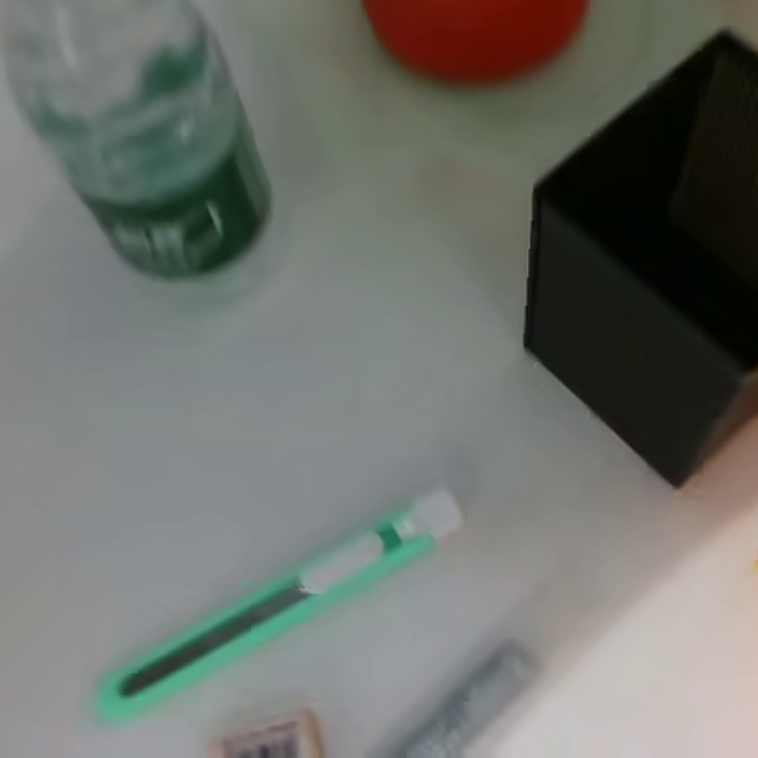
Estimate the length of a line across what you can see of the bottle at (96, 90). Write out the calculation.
Actual span ≈ 5.3 cm
Edges: (37, 131), (201, 21)
Span in pixels = √((201 − 37)² + (131 − 21)²) = 197 px
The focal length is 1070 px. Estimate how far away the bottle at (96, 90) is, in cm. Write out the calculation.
Depth = focal length × actual span / span in pixels = 1070 × 5.3 / 197 = 28.8 cm
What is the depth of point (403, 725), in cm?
31.9
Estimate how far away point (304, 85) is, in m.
0.422
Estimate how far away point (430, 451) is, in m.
0.355
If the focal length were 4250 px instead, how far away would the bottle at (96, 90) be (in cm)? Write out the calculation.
Depth = focal length × actual span / span in pixels = 4250 × 5.3 / 197 = 114.3 cm
